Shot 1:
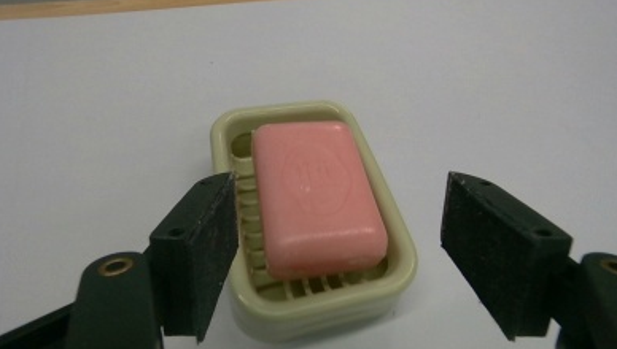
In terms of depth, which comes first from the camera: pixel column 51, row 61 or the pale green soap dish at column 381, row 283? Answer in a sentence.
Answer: Pretty sure it's the pale green soap dish at column 381, row 283.
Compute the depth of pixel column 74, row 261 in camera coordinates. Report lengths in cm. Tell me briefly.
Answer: 17.0 centimeters or so.
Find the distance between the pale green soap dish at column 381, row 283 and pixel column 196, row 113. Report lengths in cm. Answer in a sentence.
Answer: The distance is about 16.8 centimeters.
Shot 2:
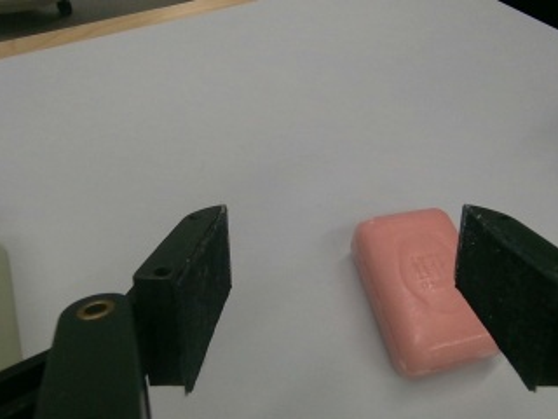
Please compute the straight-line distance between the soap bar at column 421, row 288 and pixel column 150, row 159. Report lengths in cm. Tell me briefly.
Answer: Close to 18.7 centimeters.
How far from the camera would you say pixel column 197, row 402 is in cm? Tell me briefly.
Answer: About 16.6 centimeters.
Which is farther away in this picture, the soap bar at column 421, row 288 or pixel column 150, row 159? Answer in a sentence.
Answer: Pixel column 150, row 159 is deeper.
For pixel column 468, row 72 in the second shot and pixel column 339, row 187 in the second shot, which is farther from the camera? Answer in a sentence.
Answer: It would be pixel column 468, row 72 in the second shot.
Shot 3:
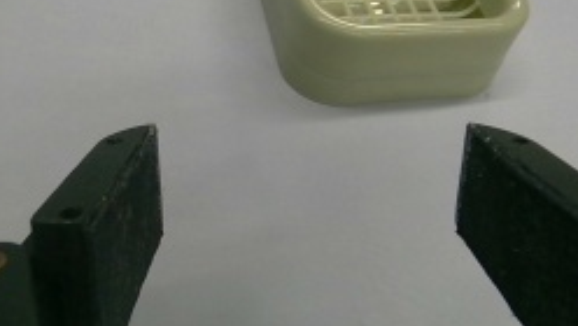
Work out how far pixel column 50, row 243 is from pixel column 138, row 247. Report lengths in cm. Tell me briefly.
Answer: Somewhere around 2.2 centimeters.
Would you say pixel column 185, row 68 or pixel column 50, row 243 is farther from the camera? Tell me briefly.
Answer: Farther: pixel column 185, row 68
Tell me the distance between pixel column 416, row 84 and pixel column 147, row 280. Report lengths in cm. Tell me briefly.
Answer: About 11.1 centimeters.
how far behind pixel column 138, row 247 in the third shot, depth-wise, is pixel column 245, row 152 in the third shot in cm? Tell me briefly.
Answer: 7.8 centimeters behind.
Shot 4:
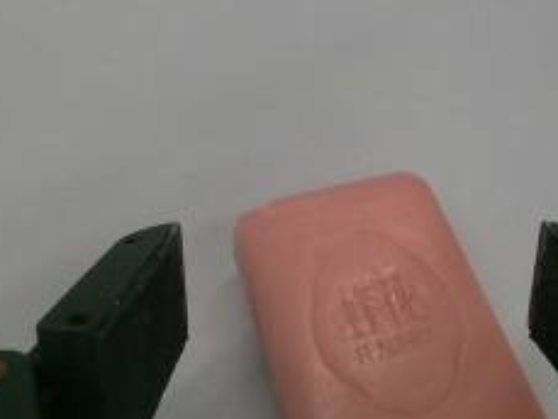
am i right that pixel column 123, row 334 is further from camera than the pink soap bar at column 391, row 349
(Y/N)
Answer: N
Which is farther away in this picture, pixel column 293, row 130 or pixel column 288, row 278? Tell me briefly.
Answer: Pixel column 293, row 130, I'd say.
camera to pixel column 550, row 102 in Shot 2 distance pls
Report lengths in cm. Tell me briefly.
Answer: 31.2 centimeters, roughly.
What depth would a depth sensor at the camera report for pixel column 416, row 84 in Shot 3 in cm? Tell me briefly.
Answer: Depth: 18.1 centimeters.
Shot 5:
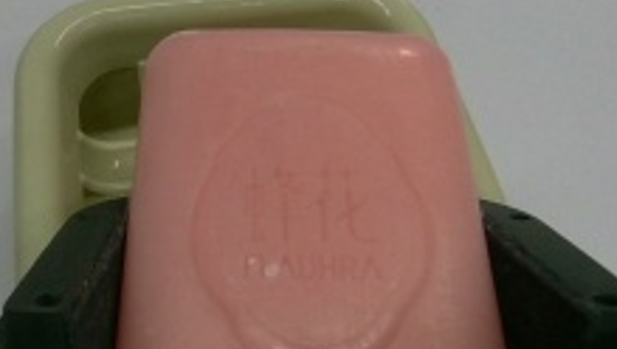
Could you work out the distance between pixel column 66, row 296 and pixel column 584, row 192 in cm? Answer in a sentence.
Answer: I get 12.9 centimeters.
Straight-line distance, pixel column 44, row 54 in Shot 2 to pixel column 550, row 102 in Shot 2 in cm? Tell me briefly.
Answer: ~43.5 centimeters
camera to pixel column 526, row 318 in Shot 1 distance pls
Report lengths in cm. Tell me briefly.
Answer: Approximately 7.3 centimeters.
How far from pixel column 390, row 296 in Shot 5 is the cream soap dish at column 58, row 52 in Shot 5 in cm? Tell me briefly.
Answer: About 8.2 centimeters, straight-line.
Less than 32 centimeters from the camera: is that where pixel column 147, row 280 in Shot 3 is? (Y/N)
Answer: Y
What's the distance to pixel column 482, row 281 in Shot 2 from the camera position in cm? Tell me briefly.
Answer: Around 8.6 centimeters.
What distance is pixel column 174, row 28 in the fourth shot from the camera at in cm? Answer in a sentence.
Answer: The camera is 20.6 centimeters from pixel column 174, row 28 in the fourth shot.
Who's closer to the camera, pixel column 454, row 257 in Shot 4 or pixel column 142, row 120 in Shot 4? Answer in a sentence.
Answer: Pixel column 454, row 257 in Shot 4 is nearer the lens.
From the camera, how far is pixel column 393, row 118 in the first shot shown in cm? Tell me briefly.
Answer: 25.6 centimeters from the camera.
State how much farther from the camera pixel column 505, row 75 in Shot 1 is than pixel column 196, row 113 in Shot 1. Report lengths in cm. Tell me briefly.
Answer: 6.5 centimeters farther.
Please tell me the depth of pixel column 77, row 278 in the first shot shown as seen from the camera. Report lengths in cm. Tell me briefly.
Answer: 16.4 centimeters or so.
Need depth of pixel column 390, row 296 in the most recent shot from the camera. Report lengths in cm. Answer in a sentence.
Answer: Pixel column 390, row 296 in the most recent shot sits about 7.3 centimeters away.
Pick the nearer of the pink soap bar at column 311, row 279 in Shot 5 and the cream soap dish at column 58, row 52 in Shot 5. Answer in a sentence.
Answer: That's the pink soap bar.
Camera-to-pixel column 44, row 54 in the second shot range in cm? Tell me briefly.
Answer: 33.0 centimeters or so.
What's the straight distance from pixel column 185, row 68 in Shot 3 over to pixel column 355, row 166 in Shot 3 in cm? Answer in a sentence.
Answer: My estimate is 7.0 centimeters.
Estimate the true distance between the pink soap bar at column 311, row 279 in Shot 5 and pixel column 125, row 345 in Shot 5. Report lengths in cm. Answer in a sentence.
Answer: That's roughly 2.4 centimeters.
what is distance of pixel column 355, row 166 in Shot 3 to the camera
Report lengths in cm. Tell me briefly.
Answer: Roughly 16.8 centimeters.
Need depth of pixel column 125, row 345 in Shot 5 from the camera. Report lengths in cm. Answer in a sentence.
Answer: It's about 7.1 centimeters away.
